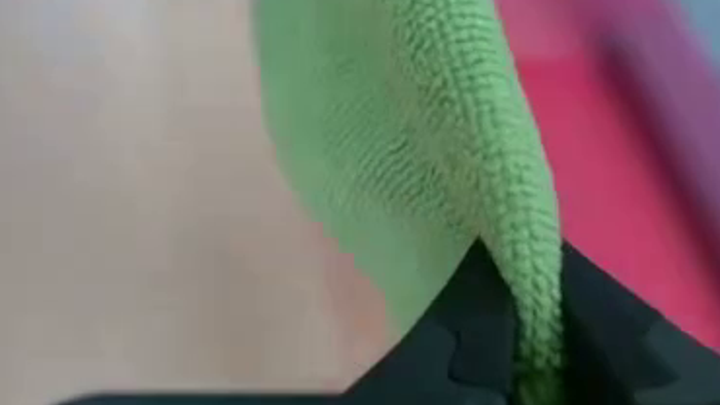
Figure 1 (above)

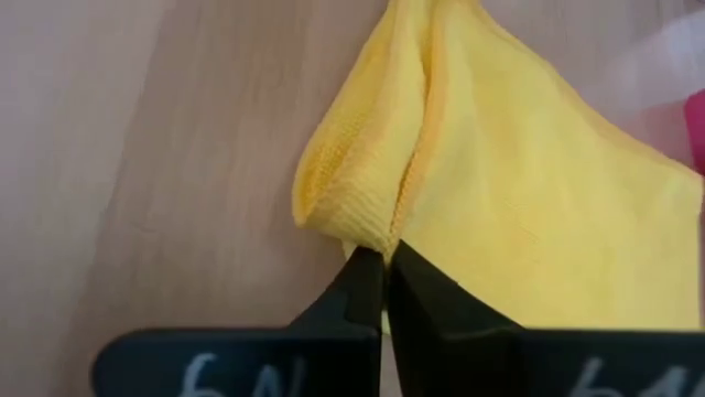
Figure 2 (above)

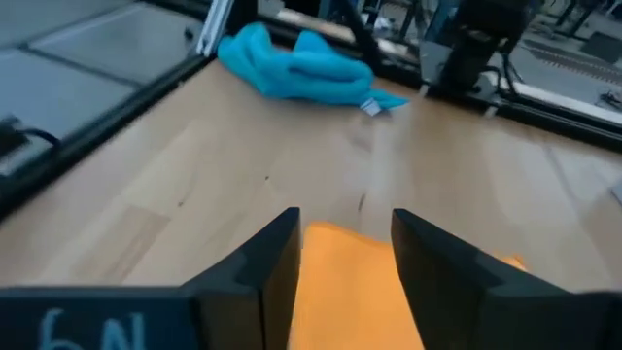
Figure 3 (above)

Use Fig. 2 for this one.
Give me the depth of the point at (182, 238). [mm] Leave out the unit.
105

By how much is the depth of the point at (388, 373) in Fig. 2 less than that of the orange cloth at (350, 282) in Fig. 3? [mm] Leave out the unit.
105

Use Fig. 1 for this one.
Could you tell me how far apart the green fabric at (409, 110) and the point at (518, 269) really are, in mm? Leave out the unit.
44

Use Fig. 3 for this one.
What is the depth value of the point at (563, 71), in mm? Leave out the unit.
3324

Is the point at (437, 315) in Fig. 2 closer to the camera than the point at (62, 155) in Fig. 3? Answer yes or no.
yes

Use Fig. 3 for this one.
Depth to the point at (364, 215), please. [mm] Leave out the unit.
279

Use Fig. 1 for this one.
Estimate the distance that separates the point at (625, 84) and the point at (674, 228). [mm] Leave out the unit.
97

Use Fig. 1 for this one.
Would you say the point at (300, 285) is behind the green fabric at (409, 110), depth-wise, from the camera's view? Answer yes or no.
yes

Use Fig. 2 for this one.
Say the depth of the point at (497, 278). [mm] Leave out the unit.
141

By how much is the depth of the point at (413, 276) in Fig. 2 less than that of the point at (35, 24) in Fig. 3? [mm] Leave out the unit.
1564

